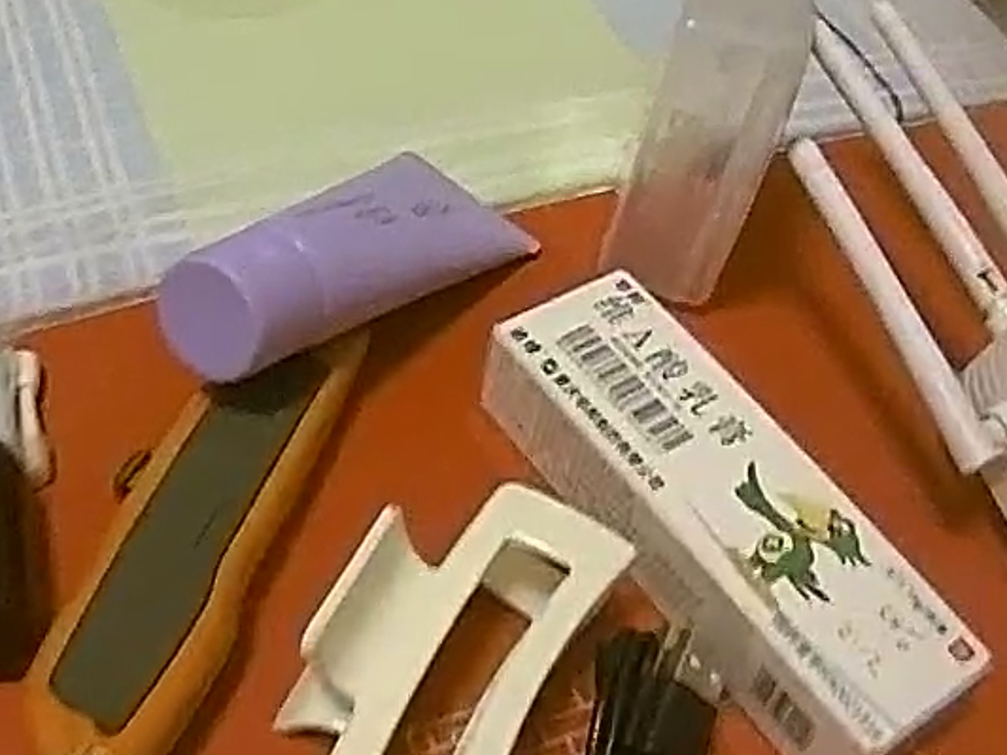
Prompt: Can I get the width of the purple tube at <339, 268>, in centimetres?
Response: 3.1

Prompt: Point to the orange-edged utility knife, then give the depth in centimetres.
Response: <187, 589>, 27.3 cm

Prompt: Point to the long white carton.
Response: <735, 533>

